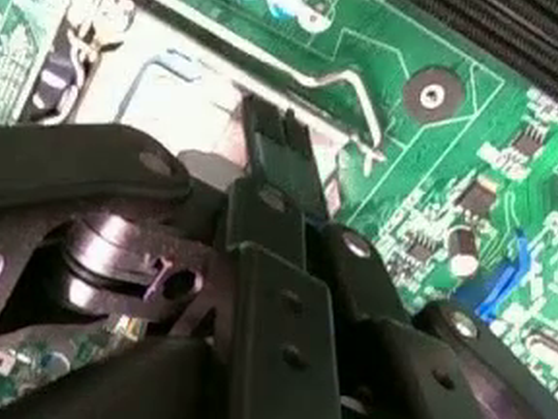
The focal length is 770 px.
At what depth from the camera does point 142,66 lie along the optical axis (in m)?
0.163

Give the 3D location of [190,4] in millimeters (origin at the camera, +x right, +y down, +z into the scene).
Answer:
(-18, -42, 162)

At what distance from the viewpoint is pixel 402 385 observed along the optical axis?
0.099 m

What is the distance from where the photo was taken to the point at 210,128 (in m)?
0.168

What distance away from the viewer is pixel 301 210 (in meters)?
0.135

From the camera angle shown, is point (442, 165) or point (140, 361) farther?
point (442, 165)

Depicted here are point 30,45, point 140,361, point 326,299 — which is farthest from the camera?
point 30,45

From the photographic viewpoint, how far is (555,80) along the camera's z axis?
0.162 meters

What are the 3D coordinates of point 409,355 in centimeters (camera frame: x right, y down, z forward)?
(1.7, 2.0, 10.4)

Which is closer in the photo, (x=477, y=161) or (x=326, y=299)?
(x=326, y=299)

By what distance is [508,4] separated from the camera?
155 millimetres

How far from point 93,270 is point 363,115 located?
0.253 ft

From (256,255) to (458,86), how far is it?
0.265ft

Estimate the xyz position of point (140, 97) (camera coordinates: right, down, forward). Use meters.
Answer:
(-0.030, -0.024, 0.166)

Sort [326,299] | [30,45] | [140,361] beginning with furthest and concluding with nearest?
[30,45]
[326,299]
[140,361]

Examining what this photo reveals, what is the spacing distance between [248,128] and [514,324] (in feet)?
0.286

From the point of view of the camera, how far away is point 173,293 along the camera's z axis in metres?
0.127

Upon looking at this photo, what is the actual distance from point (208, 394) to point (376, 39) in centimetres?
10.1

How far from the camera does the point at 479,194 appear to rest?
0.178m

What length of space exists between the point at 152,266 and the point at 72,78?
0.205ft

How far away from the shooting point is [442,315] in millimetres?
132

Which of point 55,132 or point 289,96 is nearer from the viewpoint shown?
point 55,132
